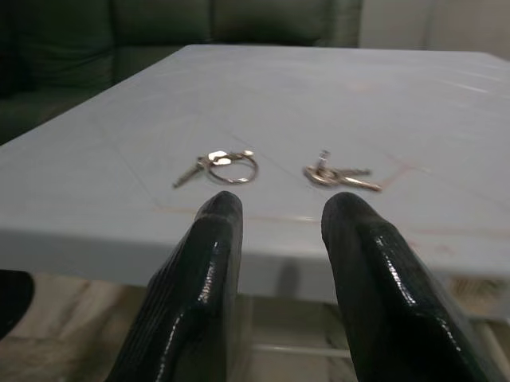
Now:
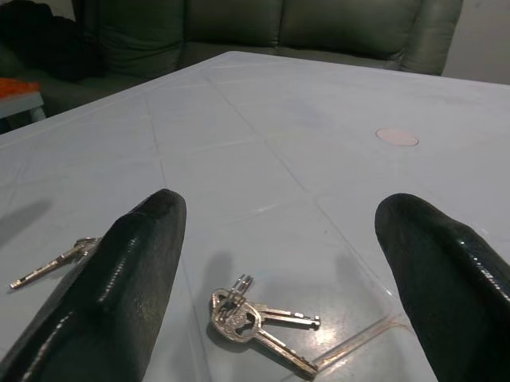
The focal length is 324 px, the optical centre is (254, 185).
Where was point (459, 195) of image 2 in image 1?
[414, 112]
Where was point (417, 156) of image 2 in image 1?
[378, 96]
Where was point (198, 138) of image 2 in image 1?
[218, 103]
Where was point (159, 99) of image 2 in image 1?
[161, 83]
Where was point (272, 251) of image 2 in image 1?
[321, 150]
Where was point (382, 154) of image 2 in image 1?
[355, 98]
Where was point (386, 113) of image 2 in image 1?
[342, 75]
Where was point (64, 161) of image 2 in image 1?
[130, 127]
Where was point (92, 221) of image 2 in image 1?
[190, 152]
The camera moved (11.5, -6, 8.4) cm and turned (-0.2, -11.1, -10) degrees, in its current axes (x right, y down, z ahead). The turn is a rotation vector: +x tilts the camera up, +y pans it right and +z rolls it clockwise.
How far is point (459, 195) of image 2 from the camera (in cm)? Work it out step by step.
In image 1: (414, 112)
Lens distortion: small
With the camera's turn undone = (414, 112) rotated by (0.2, 11.1, 10) degrees = (514, 140)
Shift in x = 514 - 459 = 55 px
Pixels from centre = 514 - 254 = 260 px
Depth = (focal length · move right - pixels from centre · move ahead) / shift = (324 · 11.5 - 260 · 8.4) / 55 = (3726 - 2184) / 55 = 1542 / 55 = 28.0 cm
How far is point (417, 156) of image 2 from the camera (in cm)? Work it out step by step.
In image 1: (378, 96)
Lens distortion: small
With the camera's turn undone = (378, 96) rotated by (0.2, 11.1, 10) degrees = (473, 116)
Shift in x = 473 - 417 = 56 px
Pixels from centre = 473 - 254 = 219 px
Depth = (focal length · move right - pixels from centre · move ahead) / shift = (324 · 11.5 - 219 · 8.4) / 56 = (3726 - 1839.6) / 56 = 1886.4 / 56 = 33.7 cm
